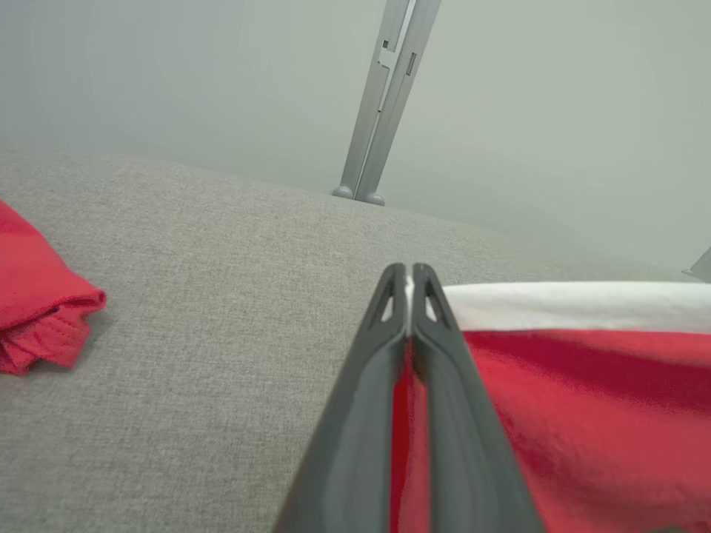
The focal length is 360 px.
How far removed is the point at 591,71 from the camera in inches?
23.12

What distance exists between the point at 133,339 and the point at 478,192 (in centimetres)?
67.0

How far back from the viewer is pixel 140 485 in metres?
0.149

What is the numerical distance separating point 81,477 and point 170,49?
593 millimetres

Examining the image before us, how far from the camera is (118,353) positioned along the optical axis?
7.37 inches

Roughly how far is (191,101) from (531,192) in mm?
657

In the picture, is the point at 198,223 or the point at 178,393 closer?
the point at 178,393

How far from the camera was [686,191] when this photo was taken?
0.750 metres

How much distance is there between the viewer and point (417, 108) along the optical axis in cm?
61.6

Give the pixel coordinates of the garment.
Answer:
[649, 415]

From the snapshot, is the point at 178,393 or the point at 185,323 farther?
the point at 185,323

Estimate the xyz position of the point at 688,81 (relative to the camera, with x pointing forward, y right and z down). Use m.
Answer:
(0.601, 0.640, -0.360)

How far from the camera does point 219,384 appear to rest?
0.614 feet

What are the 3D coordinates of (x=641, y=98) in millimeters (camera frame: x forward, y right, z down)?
(617, 548, -325)

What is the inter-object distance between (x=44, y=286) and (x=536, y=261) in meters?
0.409

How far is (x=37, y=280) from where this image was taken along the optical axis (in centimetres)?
17.4

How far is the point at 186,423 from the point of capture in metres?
0.170

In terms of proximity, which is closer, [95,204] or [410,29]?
[95,204]
